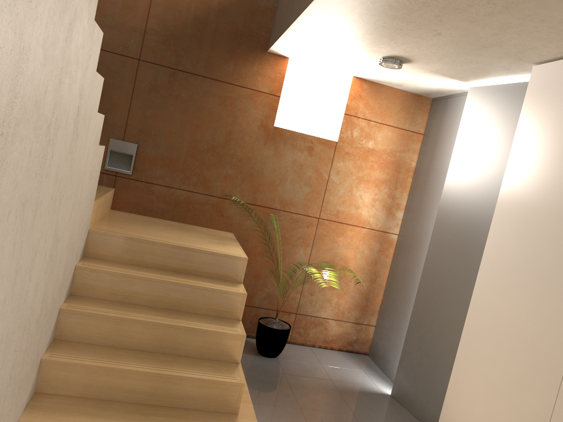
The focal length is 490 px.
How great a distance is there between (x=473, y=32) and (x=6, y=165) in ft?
7.82

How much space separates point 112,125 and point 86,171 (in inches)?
60.4

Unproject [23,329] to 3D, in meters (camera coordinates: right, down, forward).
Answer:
(-1.03, 0.47, 1.95)

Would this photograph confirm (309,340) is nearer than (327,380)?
No

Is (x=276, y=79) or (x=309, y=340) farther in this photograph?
(x=309, y=340)

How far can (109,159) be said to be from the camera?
4049 mm

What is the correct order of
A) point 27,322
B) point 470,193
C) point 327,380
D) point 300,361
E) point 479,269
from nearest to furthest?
1. point 27,322
2. point 479,269
3. point 470,193
4. point 327,380
5. point 300,361

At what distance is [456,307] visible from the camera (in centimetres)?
345

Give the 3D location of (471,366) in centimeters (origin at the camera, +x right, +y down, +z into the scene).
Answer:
(114, 93, 292)

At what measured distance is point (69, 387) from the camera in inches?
97.5

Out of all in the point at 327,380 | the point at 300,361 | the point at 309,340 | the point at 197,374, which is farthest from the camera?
the point at 309,340

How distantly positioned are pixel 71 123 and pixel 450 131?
3115mm

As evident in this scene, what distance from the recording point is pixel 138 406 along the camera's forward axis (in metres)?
2.53

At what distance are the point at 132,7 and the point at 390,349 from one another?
363 centimetres

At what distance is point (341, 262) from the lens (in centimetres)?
456

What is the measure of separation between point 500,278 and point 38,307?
2.44 m

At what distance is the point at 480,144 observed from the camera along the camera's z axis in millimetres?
3513

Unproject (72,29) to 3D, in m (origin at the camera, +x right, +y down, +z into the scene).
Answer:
(-0.75, -0.65, 1.74)

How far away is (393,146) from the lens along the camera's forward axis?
14.8 feet

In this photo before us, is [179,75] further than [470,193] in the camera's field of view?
Yes

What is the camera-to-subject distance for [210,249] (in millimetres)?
3365

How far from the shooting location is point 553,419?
7.52 ft

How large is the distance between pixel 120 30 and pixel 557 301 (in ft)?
11.8
